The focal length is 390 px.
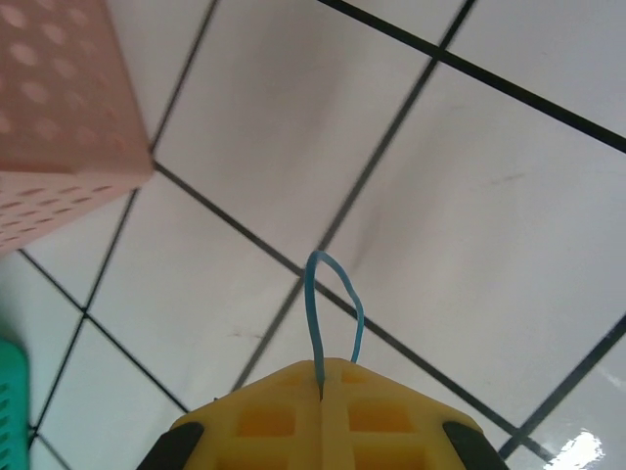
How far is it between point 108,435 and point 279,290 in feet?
0.49

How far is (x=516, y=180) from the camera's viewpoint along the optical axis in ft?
0.44

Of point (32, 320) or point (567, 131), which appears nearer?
point (567, 131)

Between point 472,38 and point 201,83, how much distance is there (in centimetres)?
11.6

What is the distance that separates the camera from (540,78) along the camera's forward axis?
5.03 inches

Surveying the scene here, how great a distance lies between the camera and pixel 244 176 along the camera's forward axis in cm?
17.4

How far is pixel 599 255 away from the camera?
0.413 feet

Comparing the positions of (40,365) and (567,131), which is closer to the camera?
(567,131)

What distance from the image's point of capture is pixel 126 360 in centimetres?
21.2

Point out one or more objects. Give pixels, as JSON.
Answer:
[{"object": "thin blue cable", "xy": [311, 295]}]

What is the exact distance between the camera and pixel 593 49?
122 mm

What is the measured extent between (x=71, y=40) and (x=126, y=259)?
0.10 m

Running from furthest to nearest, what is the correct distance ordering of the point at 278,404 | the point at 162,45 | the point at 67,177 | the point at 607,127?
the point at 162,45
the point at 67,177
the point at 607,127
the point at 278,404

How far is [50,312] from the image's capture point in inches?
9.16

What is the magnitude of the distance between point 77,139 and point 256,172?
0.07 meters

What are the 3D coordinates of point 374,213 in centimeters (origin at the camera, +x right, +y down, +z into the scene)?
(2.4, -1.0, 15.3)

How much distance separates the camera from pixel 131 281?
205 mm

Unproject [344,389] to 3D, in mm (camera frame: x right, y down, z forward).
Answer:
(6, 29, 75)
